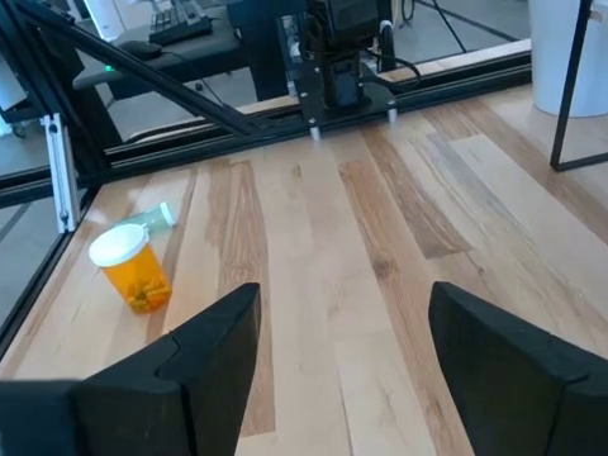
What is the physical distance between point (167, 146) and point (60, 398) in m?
0.610

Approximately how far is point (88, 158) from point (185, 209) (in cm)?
18.8

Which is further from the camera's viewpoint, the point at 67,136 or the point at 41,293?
the point at 67,136

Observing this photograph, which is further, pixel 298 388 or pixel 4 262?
pixel 4 262

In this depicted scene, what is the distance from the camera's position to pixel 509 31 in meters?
3.110

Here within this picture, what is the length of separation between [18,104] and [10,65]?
361.8 centimetres

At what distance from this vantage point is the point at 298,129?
562mm

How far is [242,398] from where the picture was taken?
87mm

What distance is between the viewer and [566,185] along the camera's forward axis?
1.215 ft

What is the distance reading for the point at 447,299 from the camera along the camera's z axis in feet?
0.307

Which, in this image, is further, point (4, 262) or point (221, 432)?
point (4, 262)

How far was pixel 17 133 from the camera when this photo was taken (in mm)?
3539

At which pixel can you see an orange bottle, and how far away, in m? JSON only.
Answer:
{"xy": [132, 264], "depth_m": 0.324}

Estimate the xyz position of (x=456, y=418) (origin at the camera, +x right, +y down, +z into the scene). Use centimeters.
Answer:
(8.7, 10.9, 23.1)

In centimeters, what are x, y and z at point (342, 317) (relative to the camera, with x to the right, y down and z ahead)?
(2.9, 6.7, 30.5)

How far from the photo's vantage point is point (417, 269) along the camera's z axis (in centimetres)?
32.8

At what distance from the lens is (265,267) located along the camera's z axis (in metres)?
0.368

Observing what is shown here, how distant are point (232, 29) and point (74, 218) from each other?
0.615m
